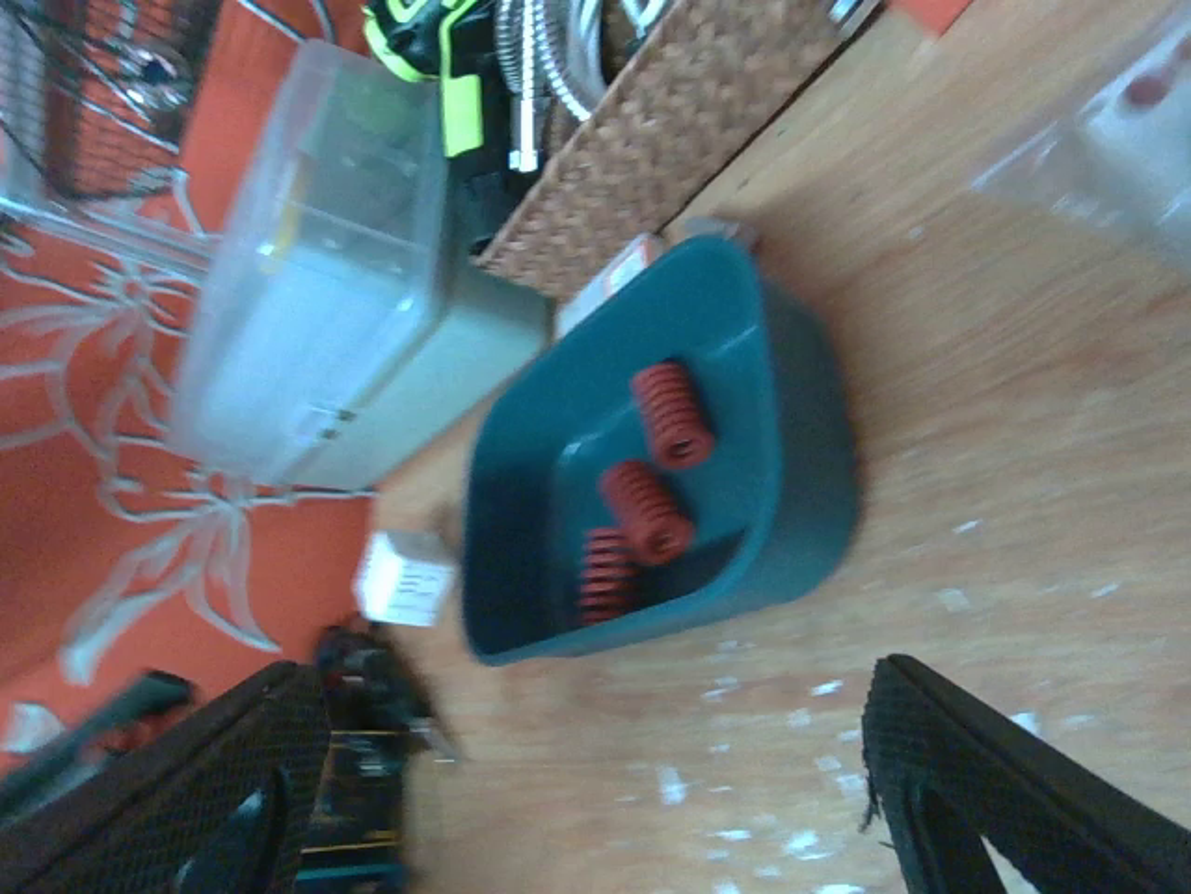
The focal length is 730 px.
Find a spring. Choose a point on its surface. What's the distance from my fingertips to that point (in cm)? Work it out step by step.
Where the fingertips would meet: at (596, 692), depth ≈ 9.6 cm
Spring: at (652, 520), depth ≈ 35.3 cm
Ahead = object depth − fingertip depth = 35.3 − 9.6 = 25.7 cm
Right of the fingertips ≈ 3.0 cm
Down from the fingertips ≈ 0.5 cm
Distance = √(ahead² + right² + down²) = √(25.7² + 3.0² + 0.5²) = 25.9 cm
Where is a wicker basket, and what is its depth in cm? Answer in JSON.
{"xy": [717, 69], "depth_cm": 35.5}
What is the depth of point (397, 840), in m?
0.550
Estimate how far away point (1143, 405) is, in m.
0.217
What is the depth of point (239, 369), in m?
0.569
